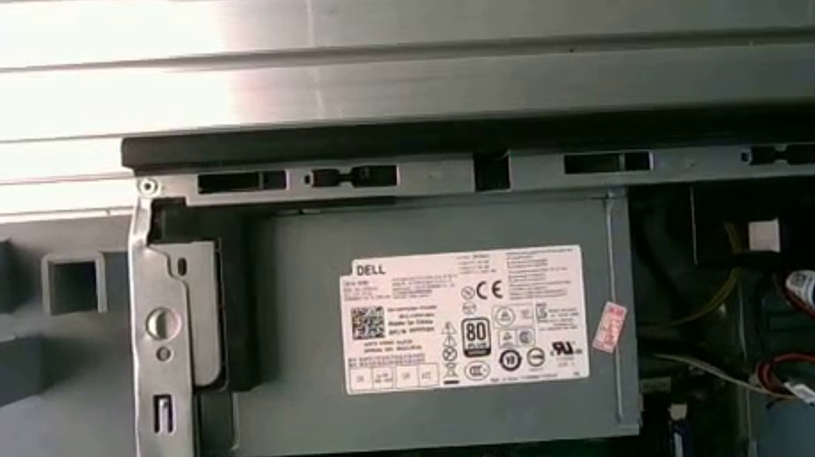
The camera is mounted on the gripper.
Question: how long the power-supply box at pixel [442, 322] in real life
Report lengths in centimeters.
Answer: 12 cm

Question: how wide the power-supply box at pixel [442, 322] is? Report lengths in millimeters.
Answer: 77 mm

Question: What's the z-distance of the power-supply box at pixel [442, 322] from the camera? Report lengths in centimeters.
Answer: 22 cm

